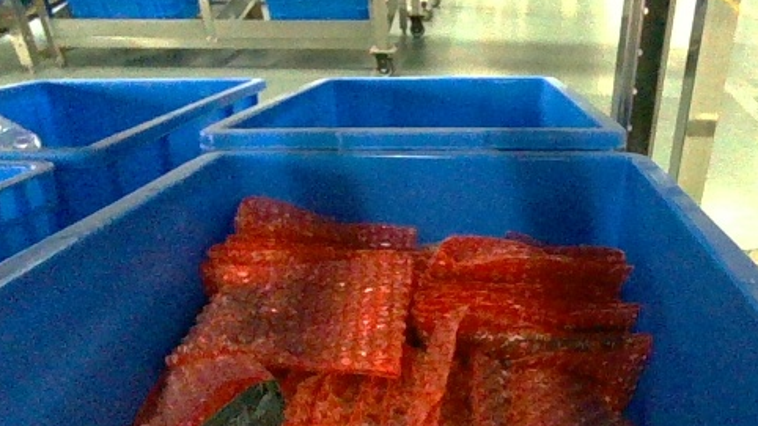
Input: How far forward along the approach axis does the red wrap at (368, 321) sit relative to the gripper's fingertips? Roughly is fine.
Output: ~23 centimeters.
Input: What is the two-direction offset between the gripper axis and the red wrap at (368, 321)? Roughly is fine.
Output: Left 8 centimeters / down 15 centimeters.
